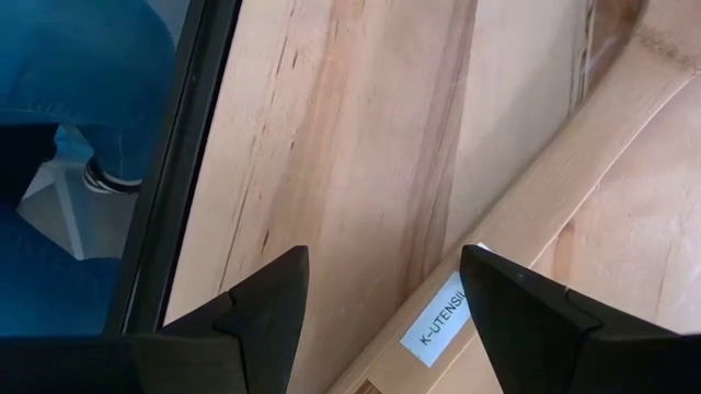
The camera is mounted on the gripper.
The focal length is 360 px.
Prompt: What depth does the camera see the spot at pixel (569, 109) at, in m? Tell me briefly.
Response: 0.131 m or so.

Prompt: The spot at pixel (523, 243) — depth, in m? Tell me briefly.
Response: Around 0.125 m.

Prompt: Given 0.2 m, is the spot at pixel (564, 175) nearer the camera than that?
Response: yep

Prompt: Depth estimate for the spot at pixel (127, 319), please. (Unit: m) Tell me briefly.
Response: Maybe 0.131 m.

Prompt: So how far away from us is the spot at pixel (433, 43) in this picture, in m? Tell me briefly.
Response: Looks like 0.138 m.

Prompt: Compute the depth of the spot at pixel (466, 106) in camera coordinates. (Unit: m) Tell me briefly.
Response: 0.134 m from the camera.

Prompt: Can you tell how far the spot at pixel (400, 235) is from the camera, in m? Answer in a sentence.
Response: The spot at pixel (400, 235) sits about 0.129 m away.

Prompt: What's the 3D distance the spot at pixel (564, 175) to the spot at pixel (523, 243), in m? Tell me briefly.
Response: Estimated: 0.029 m.

